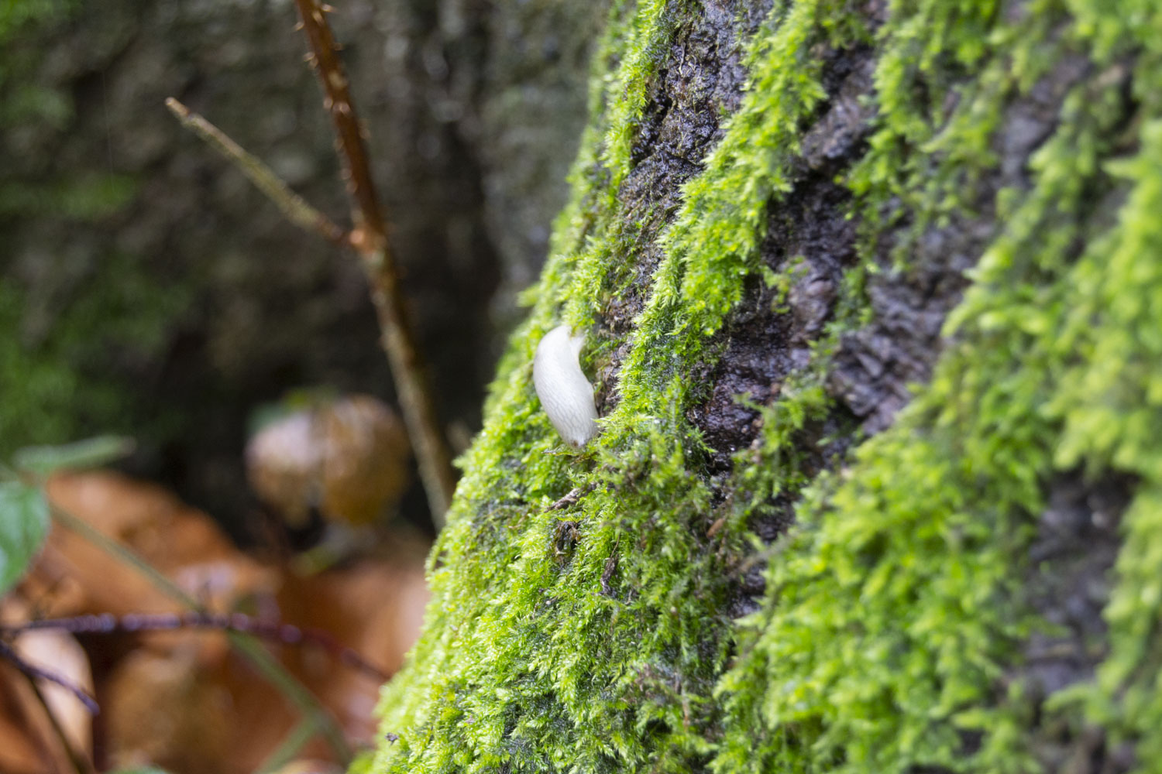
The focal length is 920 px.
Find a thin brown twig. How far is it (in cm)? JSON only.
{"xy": [260, 176], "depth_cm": 23.8}
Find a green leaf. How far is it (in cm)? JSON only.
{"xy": [72, 455], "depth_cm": 27.2}
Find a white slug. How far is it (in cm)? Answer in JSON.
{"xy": [565, 386], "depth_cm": 16.9}
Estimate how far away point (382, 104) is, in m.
0.36
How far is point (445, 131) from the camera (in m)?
0.37
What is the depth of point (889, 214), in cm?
13.9
